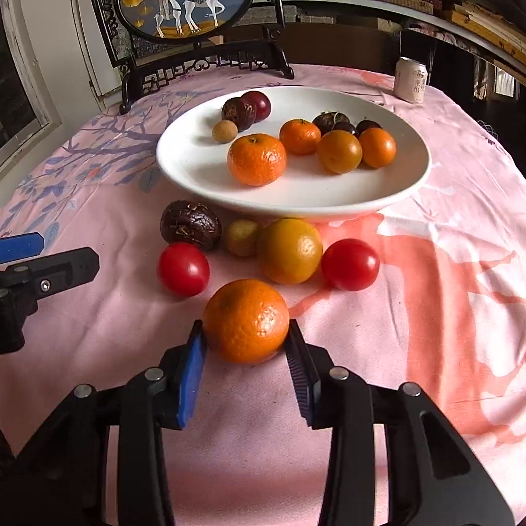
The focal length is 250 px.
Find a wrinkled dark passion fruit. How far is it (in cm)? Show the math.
Pixel: (190, 225)
Edges: (188, 243), (195, 203)
Apparent size = √((195 - 188)² + (243 - 203)²) = 41 px
Actual size ≈ 2.4 cm
Distance from the camera = focal length · actual size / apparent size = 250 · 2.4 / 41 = 14.6 cm
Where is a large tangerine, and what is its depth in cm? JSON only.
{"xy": [257, 159], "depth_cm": 16.4}
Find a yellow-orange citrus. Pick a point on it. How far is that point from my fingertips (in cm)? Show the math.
Where the fingertips would meet: at (249, 332), depth ≈ 12.9 cm
Yellow-orange citrus: at (289, 251), depth ≈ 12.5 cm
Forward = object depth - fingertip depth = 12.5 - 12.9 = -0.4 cm
Right of the fingertips ≈ 2.0 cm
Down from the fingertips ≈ -4.3 cm
Total distance = √(forward² + right² + down²) = √((-0.4)² + 2.0² + (-4.3)²) = 4.8 cm
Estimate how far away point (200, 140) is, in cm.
24.1
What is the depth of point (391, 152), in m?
0.169
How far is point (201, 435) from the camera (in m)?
0.100
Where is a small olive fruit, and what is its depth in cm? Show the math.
Pixel: (242, 238)
Edges: (237, 257), (244, 219)
Apparent size = √((244 - 237)² + (257 - 219)²) = 39 px
Actual size ≈ 2.3 cm
Distance from the camera = focal length · actual size / apparent size = 250 · 2.3 / 39 = 14.7 cm
